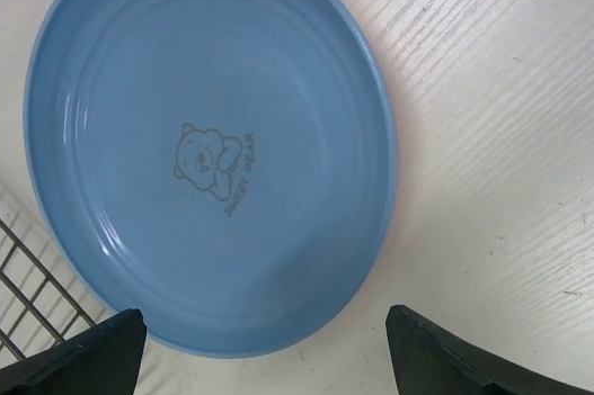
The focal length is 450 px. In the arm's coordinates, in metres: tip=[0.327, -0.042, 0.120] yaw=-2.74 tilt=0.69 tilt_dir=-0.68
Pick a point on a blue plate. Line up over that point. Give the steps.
Blue plate: pixel (212, 134)
Going straight down, the gripper lands at: (328, 255)
Error right in the picture ≈ -0.061 m
Error up in the picture ≈ 0.058 m
Picture right, in the arm's axes = (cos(yaw), sin(yaw)) = (cos(-2.74), sin(-2.74)) = (-0.920, -0.391)
Picture up, in the arm's axes = (-sin(yaw), cos(yaw)) = (0.391, -0.920)
Move = error right * picture right + error up * picture up = -0.061 * (-0.920, -0.391) + 0.058 * (0.391, -0.920) = (0.079, -0.030) m
New position = tip + move = (0.327, -0.042) + (0.079, -0.030) = (0.406, -0.072) m
Length of the move = sqrt(0.079^2 + (-0.030)^2) = 0.085 m
Lined up before the move (within 0.02 m)? 0.085 >= 0.02, so no
